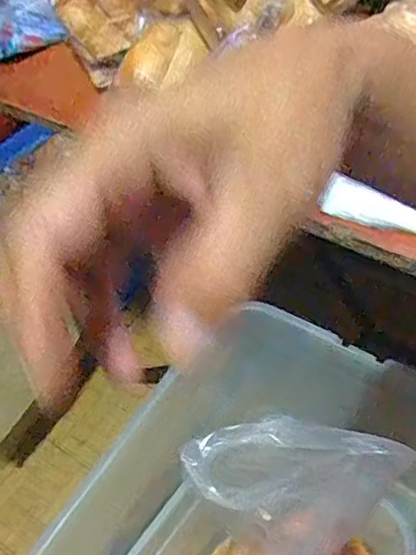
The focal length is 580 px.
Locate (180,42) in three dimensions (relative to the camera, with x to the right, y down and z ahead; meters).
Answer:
(-0.020, -0.204, 0.575)

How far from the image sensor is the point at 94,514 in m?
0.64

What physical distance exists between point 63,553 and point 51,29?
540 millimetres

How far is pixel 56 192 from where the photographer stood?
17.2 centimetres

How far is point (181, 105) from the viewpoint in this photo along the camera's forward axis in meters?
0.18

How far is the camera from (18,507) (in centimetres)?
107.6

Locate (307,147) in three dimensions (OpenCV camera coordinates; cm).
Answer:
(3.1, -3.8, 18.2)

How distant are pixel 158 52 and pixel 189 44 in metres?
0.03

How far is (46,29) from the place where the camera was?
0.66 m

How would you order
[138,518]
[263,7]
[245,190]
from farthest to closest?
[138,518] → [263,7] → [245,190]

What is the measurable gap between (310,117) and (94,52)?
455 mm

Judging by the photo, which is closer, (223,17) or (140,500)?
(223,17)

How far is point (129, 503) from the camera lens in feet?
2.14

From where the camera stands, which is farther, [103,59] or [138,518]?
[138,518]

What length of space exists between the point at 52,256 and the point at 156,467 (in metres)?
0.55

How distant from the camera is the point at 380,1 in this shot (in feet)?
1.68

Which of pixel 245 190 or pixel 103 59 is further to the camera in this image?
pixel 103 59

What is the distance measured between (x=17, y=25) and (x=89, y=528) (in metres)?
0.52

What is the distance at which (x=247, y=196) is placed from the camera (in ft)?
0.57

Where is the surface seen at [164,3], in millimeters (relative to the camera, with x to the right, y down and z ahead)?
(-36, -260, 638)

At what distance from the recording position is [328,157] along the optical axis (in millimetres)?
185

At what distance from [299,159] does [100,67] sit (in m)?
0.47

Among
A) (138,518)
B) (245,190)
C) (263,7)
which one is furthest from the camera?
(138,518)
